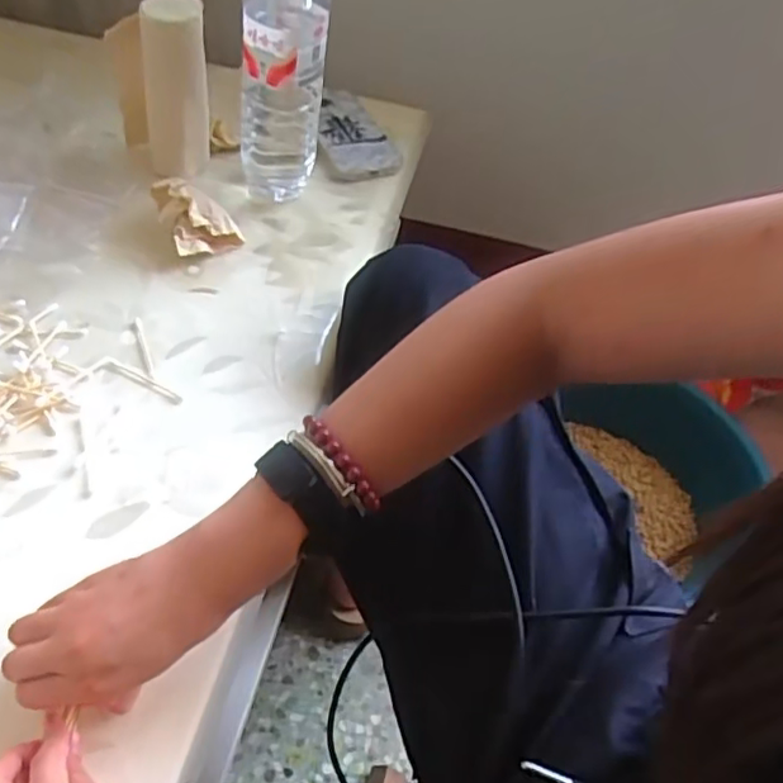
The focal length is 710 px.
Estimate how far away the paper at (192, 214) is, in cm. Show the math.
Endpoints: (176, 179), (210, 256)
Actual size ≈ 7.2 cm
Size in pixels = √((210 − 176)² + (256 − 179)²) = 84 px
Distance from the camera = focal length × actual size / size in pixels = 710 × 7.2 / 84 = 60.9 cm
